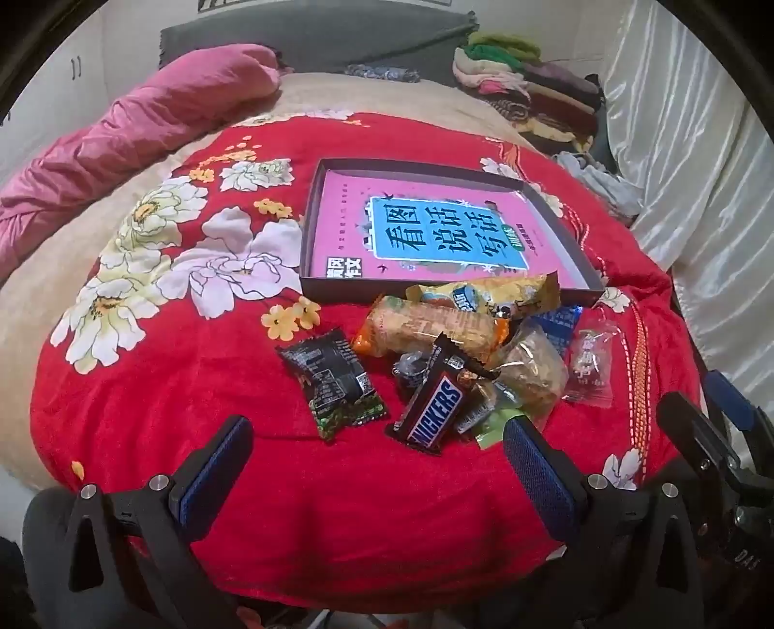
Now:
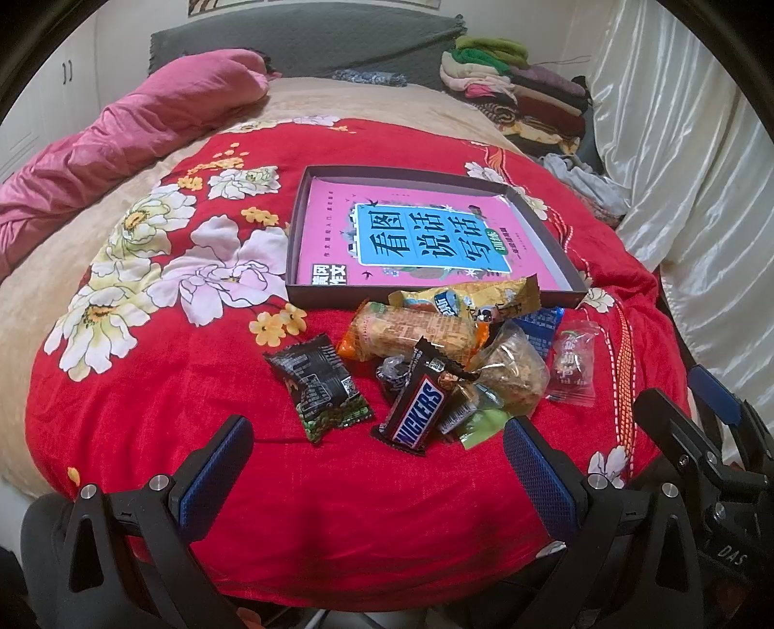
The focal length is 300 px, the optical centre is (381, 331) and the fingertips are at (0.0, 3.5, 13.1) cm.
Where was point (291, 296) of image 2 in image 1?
[305, 289]
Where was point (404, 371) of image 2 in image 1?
[421, 368]
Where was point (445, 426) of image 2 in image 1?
[461, 426]
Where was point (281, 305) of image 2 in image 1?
[294, 298]
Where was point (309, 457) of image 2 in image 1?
[321, 456]
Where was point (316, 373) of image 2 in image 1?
[330, 368]
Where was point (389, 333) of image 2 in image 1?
[406, 328]
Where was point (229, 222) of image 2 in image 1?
[241, 214]
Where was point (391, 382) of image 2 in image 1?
[407, 379]
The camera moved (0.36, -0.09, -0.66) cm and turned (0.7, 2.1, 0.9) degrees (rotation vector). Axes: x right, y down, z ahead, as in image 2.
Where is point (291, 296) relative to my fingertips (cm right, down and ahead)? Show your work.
In image 1: (305, 289)
Lens distortion: small
With the camera's turn undone = (305, 289) rotated by (-0.7, -2.1, -0.9) degrees = (293, 294)
Shift in x = 293 - 291 = 2 px, too small to triangulate
Depth: about 21.9 cm
Right of the camera: about -6.8 cm
Down from the camera: about -2.7 cm
From the fingertips = (right, down, depth) - fingertips = (-6.8, -2.7, 21.9) - (0.0, 3.5, 13.1) = (-6.8, -6.2, 8.8) cm
Between the fingers? no
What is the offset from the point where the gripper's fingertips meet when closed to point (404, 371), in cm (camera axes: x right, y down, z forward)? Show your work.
In image 1: (421, 368)
Lens distortion: small
With the camera's turn undone = (421, 368) rotated by (-0.7, -2.1, -0.9) degrees = (411, 371)
Shift in x = 411 - 404 = 7 px, too small to triangulate
Depth: about 19.3 cm
Right of the camera = (x - centre x) * depth / focal length = (404 - 381) * 19.3 / 300 = 1.5 cm
Down from the camera = (y - centre y) * depth / focal length = (371 - 331) * 19.3 / 300 = 2.6 cm
From the fingertips = (right, down, depth) - fingertips = (1.5, 2.6, 19.3) - (0.0, 3.5, 13.1) = (1.5, -0.9, 6.2) cm
Between the fingers? no
